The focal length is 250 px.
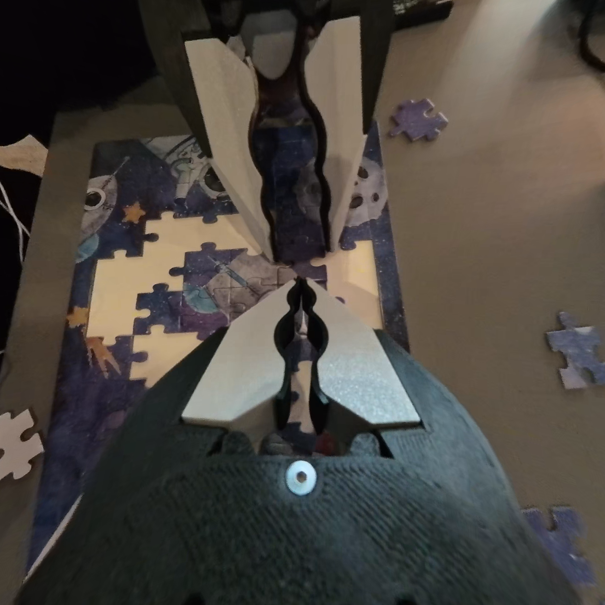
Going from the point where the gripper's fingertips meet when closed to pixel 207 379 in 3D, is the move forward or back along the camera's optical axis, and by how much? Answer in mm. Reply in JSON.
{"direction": "back", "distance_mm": 78}

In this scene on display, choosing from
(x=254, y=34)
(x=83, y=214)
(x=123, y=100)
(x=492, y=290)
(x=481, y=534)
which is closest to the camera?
(x=481, y=534)

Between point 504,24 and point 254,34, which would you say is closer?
point 254,34

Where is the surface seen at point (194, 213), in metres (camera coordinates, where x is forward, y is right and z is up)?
(0.178, -0.075, 0.062)

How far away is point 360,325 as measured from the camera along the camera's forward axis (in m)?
0.10

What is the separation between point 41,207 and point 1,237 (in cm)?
3.2

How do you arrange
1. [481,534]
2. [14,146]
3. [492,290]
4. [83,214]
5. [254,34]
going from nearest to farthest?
[481,534] → [254,34] → [492,290] → [83,214] → [14,146]

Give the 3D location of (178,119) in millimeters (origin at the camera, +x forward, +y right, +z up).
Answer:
(197, -96, 142)

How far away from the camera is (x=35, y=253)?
177mm

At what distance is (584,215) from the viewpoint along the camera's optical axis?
162 mm

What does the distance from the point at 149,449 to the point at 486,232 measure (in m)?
0.20

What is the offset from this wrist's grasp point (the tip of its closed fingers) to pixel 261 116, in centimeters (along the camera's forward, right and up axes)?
(4.1, -3.2, 12.7)

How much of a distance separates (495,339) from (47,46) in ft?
1.14

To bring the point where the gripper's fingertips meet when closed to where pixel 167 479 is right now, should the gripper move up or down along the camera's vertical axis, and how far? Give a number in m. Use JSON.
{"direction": "down", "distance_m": 0.049}

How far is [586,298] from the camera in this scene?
0.494 feet

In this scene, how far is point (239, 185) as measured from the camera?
0.13 meters

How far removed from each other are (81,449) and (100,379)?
0.127ft

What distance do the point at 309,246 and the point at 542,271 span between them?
0.474 ft

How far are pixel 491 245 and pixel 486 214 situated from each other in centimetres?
2.2

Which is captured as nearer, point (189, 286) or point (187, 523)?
point (187, 523)

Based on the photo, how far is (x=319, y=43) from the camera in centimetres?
10.4

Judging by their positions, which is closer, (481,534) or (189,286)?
(481,534)

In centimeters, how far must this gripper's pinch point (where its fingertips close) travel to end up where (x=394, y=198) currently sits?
8.7

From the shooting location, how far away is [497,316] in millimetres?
151

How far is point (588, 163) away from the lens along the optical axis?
0.560 ft

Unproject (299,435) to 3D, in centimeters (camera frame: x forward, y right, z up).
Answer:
(14.1, -0.2, -7.4)

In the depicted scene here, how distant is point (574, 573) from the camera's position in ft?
0.40
